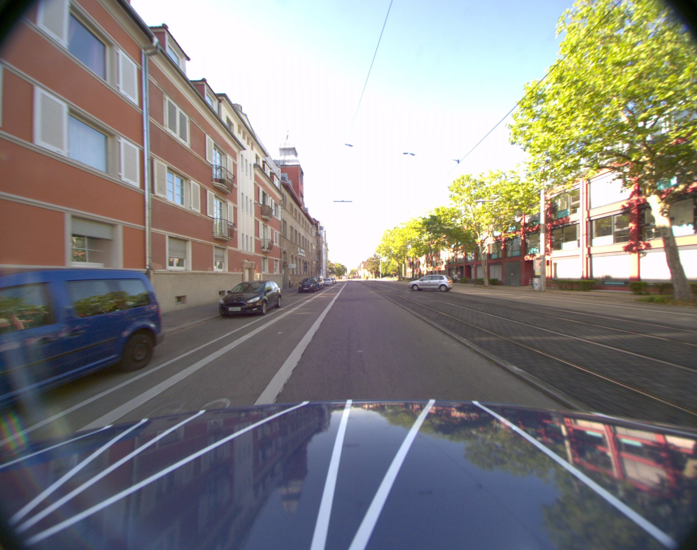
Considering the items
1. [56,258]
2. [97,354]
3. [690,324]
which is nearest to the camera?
[97,354]

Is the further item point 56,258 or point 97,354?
point 56,258

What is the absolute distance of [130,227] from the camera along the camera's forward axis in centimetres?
903

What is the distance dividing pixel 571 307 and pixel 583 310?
102 cm

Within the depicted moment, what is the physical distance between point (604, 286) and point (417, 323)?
2167 cm

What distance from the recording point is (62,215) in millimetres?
6897

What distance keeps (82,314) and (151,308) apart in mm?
983

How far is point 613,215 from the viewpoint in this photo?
1913 cm

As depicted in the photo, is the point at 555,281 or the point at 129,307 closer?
the point at 129,307

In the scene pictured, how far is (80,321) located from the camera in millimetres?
3867

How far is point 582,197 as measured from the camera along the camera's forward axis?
21.5 metres

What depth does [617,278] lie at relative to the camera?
62.3ft

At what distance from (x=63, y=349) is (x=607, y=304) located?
20530 mm

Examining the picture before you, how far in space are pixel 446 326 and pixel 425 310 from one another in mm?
3327

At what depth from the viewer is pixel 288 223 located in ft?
105

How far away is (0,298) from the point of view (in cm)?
277

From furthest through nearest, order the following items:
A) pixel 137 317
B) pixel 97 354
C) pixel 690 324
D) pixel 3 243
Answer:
pixel 690 324
pixel 3 243
pixel 137 317
pixel 97 354

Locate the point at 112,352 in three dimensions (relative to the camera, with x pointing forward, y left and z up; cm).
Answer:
(386, 373, -118)

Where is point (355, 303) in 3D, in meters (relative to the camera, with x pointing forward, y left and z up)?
(14.57, -0.31, -1.54)

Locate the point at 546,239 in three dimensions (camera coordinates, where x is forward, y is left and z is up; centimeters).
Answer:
(2086, -1674, 323)

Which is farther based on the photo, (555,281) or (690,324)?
(555,281)

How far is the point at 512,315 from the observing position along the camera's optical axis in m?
9.10

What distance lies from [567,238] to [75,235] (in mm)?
40083
